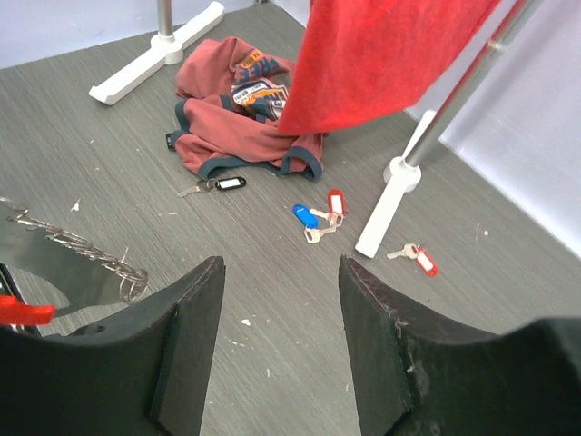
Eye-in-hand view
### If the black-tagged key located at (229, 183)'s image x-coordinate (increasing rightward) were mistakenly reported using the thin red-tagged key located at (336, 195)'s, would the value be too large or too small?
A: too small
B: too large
B

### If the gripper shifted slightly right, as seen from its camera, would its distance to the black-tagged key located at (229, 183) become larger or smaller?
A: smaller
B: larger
B

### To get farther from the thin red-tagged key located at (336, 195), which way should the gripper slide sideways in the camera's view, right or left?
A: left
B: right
A

